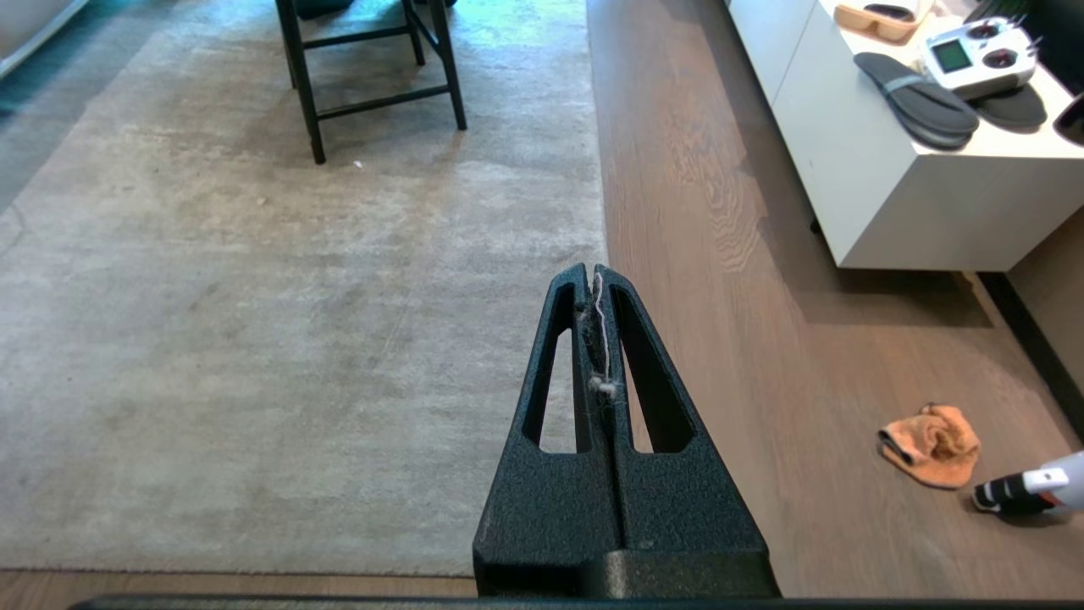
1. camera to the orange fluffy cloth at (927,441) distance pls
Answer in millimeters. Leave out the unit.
1014
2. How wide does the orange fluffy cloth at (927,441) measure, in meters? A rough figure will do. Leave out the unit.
0.14
